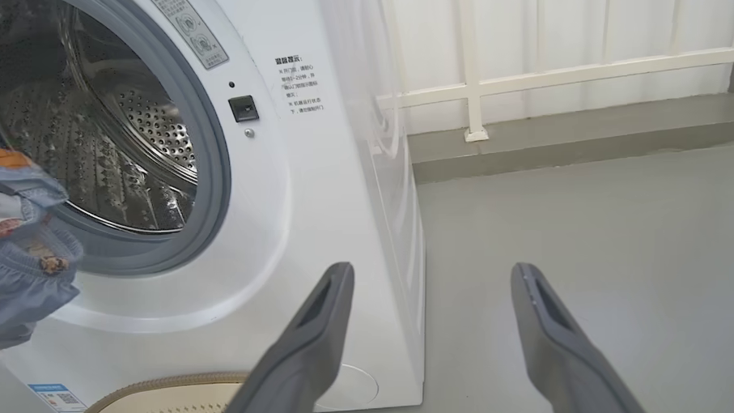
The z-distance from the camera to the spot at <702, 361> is 50.0 cm.
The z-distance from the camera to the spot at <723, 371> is 47.9 cm.
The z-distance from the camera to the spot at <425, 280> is 79.0 cm.
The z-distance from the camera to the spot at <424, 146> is 118.9 cm.
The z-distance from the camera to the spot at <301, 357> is 7.7 cm.
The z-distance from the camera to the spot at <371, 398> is 53.8 cm.
